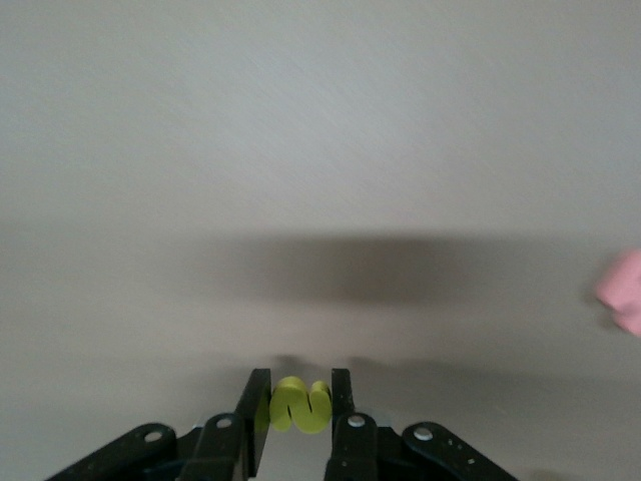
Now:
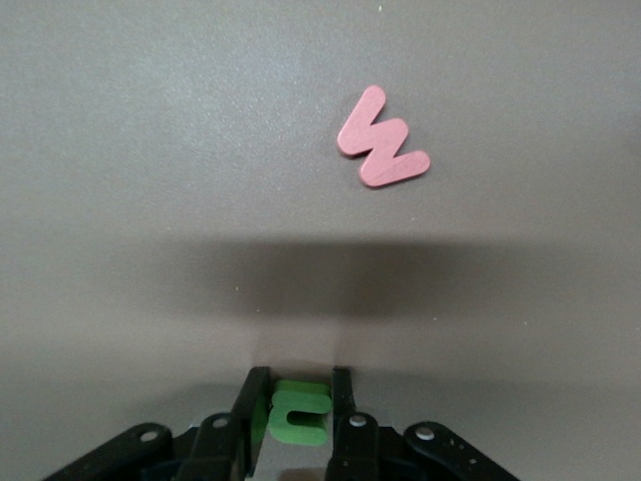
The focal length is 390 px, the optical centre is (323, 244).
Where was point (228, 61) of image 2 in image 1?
[511, 228]
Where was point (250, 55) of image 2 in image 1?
[530, 222]
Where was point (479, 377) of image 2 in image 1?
out of view
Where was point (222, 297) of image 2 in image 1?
[487, 415]
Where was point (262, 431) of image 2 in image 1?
on the gripper
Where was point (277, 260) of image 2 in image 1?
[538, 387]
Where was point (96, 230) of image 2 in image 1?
[387, 361]
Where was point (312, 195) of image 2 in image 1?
[574, 335]
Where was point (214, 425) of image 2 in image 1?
on the gripper
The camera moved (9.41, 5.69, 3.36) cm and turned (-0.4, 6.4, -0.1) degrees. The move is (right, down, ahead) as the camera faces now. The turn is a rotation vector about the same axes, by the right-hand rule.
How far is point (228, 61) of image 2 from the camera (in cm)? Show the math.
In image 1: (511, 228)
Lens distortion: small
Corrected for the turn = (511, 228) rotated by (0.4, -6.4, 0.1) degrees = (460, 226)
Disparity in x = 460 − 228 = 232 px
Pixels from centre = 460 − 323 = 137 px
Depth = (focal length × move right − pixels from centre × move ahead) ÷ disparity = (390 × 9.41 − 137 × 3.36) ÷ 232 = (3669.9 − 460.32) ÷ 232 = 3209.58 ÷ 232 = 13.8 cm
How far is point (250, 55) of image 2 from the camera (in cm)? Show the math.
In image 1: (530, 222)
Lens distortion: small
Corrected for the turn = (530, 222) rotated by (0.4, -6.4, 0.1) degrees = (477, 221)
Disparity in x = 477 − 250 = 227 px
Pixels from centre = 477 − 323 = 154 px
Depth = (focal length × move right − pixels from centre × move ahead) ÷ disparity = (390 × 9.41 − 154 × 3.36) ÷ 227 = (3669.9 − 517.44) ÷ 227 = 3152.46 ÷ 227 = 13.9 cm
